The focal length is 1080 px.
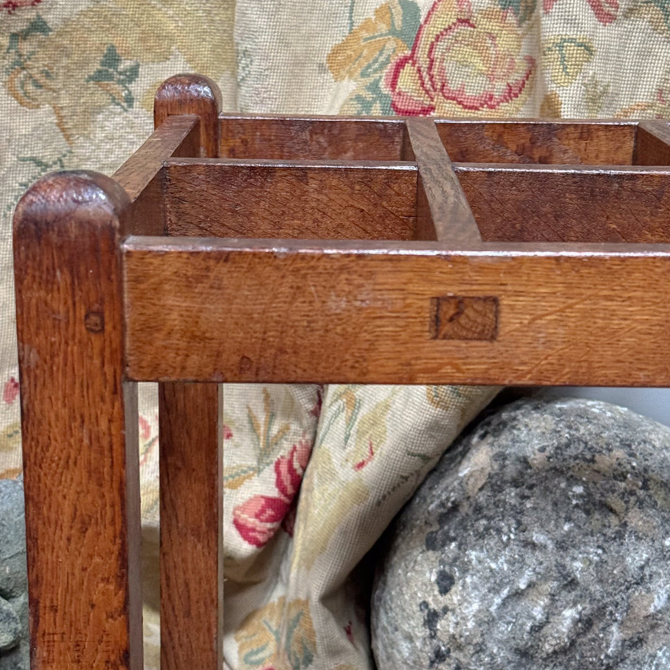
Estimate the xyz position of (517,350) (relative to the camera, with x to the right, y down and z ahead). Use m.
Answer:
(0.07, 0.01, 0.44)

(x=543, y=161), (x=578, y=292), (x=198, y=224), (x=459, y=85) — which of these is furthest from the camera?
(x=459, y=85)

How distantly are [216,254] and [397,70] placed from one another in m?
0.58

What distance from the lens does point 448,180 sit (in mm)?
544

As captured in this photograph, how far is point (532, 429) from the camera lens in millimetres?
879

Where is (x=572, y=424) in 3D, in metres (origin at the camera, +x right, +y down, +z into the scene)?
(0.19, 0.07, 0.88)

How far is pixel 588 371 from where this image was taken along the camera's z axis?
44cm

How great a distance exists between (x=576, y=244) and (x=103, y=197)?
0.19 meters

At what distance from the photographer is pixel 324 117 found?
2.38 feet

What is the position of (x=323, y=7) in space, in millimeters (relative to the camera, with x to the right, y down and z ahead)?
(-11, -306, 1011)

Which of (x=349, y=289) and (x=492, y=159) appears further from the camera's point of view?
(x=492, y=159)

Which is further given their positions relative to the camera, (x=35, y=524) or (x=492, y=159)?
(x=492, y=159)

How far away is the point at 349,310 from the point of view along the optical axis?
1.43ft

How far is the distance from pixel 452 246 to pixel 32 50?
0.72 meters

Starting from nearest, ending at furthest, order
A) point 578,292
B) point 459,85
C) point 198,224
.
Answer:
point 578,292, point 198,224, point 459,85

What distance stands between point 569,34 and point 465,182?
1.12 feet

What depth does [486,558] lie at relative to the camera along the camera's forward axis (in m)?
0.82

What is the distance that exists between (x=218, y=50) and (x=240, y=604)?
1.83 feet

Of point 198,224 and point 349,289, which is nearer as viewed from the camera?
point 349,289

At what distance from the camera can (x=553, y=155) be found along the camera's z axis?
73cm

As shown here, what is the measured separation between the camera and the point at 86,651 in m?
0.46

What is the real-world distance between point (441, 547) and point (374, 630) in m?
0.11

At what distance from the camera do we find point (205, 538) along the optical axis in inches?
31.4
